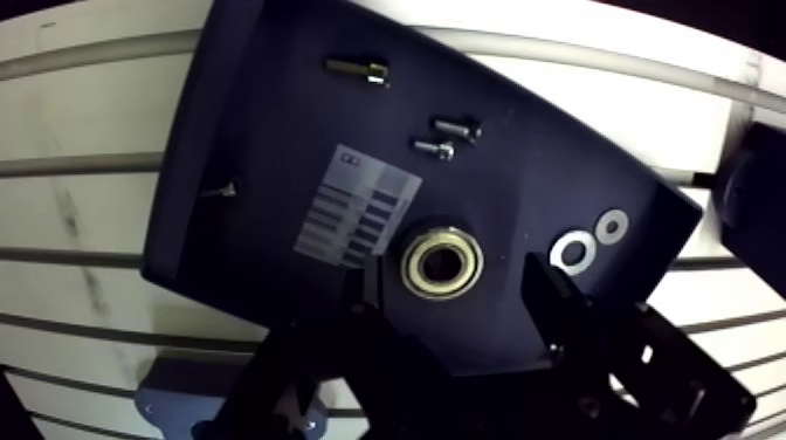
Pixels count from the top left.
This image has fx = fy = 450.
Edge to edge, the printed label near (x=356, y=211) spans 3.6 cm.
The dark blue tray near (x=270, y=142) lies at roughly 16.7 cm from the camera.
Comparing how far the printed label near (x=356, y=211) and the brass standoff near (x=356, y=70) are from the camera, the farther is the printed label.
